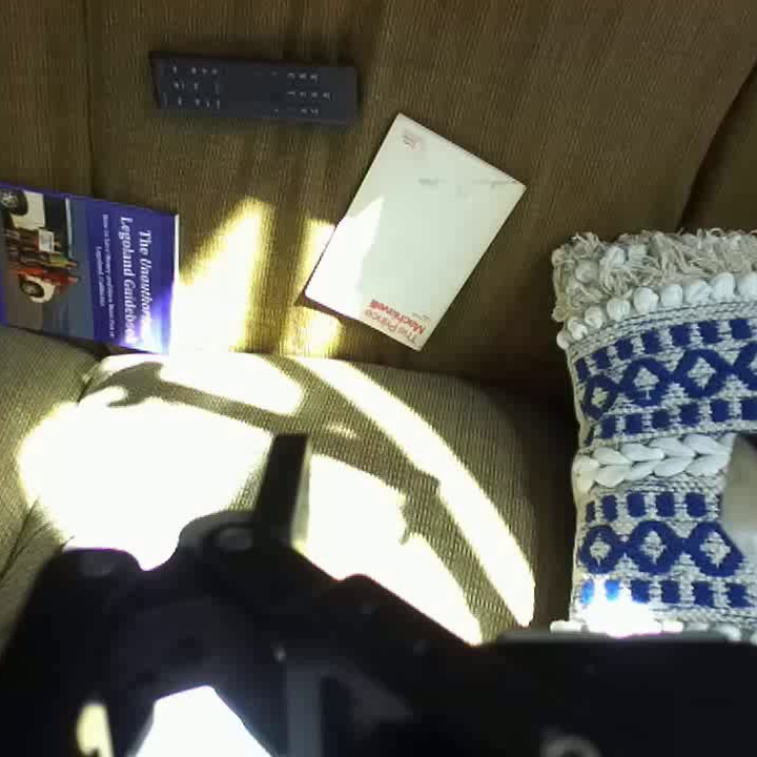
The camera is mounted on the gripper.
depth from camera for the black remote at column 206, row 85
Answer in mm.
631 mm

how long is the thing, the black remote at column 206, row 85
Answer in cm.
17.0 cm

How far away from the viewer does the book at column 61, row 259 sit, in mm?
747 mm

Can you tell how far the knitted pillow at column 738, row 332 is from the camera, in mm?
581 mm

